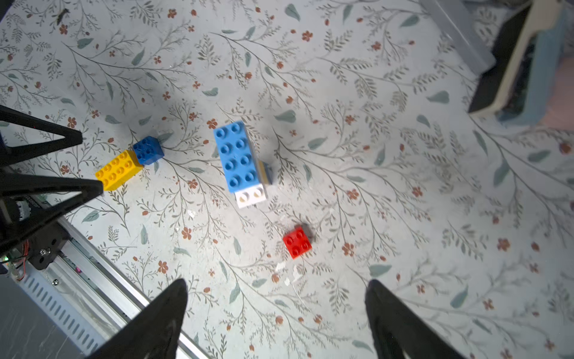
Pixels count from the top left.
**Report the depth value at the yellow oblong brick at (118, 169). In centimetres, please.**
31.5 centimetres

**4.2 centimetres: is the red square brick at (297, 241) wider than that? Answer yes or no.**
no

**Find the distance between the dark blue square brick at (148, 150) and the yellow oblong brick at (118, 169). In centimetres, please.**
5.5 centimetres

